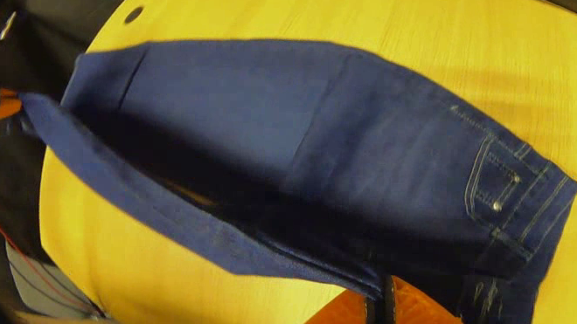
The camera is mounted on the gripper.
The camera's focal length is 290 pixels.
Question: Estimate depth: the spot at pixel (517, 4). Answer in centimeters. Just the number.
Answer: 23.8

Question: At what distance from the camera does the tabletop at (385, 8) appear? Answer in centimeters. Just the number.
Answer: 28.5

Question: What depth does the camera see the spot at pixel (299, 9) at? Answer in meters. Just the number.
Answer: 0.313

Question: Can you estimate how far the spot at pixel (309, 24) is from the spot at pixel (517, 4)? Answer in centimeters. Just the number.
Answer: 29.9

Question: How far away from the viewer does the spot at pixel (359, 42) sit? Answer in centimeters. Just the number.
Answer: 28.2

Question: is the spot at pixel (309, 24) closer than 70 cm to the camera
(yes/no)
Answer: Yes

